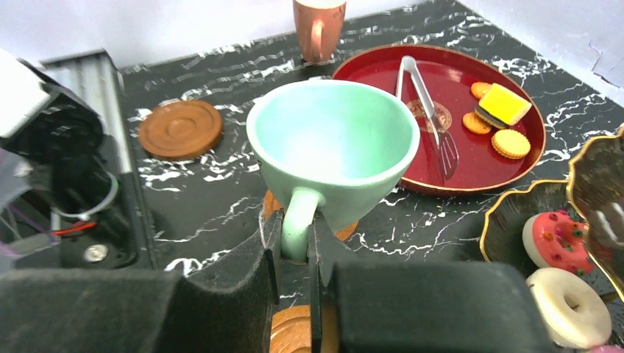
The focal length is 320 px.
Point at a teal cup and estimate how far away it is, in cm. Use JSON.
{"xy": [334, 132], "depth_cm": 19.8}
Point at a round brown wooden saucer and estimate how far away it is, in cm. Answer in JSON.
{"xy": [291, 337], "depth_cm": 28.1}
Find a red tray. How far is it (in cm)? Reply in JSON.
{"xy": [451, 70], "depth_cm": 53.6}
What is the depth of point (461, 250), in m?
0.345
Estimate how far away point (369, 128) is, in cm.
19.0
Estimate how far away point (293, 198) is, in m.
0.132
